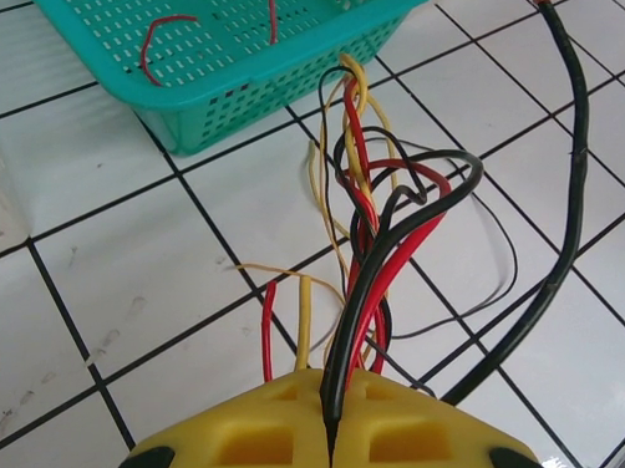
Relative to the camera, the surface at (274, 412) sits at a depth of 7.5 cm.
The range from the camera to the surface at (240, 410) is 7.5 cm.
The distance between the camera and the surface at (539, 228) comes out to 36.2 cm.
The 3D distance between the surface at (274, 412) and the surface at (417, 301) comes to 25.7 cm.
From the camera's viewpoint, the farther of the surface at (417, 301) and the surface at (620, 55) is the surface at (620, 55).
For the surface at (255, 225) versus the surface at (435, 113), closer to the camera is the surface at (255, 225).
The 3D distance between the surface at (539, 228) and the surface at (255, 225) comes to 20.9 cm.
